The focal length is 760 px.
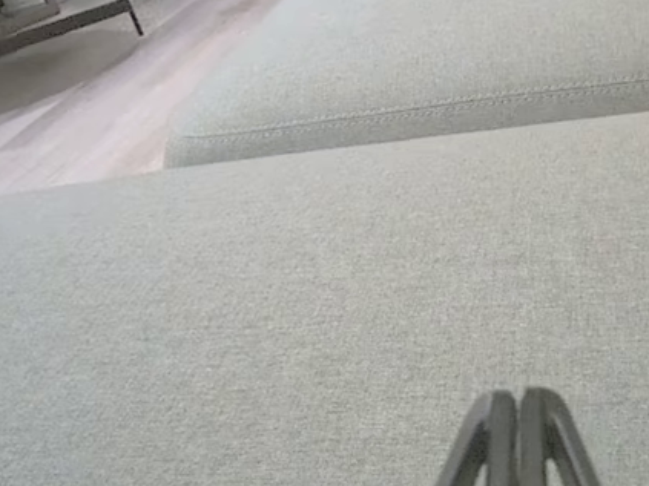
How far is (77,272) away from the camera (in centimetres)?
43.5

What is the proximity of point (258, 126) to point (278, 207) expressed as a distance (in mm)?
286

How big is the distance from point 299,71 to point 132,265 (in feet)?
1.193

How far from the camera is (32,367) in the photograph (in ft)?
1.205

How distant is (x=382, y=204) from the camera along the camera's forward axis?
0.402m

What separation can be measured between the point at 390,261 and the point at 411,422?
10.5 centimetres

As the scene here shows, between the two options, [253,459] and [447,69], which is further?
[447,69]

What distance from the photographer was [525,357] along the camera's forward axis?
264 mm

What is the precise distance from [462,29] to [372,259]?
0.411m

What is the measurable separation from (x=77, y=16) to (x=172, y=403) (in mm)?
2528

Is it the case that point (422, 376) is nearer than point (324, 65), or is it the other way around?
point (422, 376)

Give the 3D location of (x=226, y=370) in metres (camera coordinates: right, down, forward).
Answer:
(-0.038, 0.052, 0.317)

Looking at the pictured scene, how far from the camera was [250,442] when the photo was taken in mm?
277

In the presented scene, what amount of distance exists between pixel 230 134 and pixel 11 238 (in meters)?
0.246

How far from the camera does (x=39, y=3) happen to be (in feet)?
11.195

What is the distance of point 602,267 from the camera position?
0.296 metres

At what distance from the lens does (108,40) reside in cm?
275.1

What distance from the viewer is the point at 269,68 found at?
2.493ft

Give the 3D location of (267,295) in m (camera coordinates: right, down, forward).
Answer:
(-0.024, 0.024, 0.354)

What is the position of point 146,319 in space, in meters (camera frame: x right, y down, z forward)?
(-0.078, 0.036, 0.368)
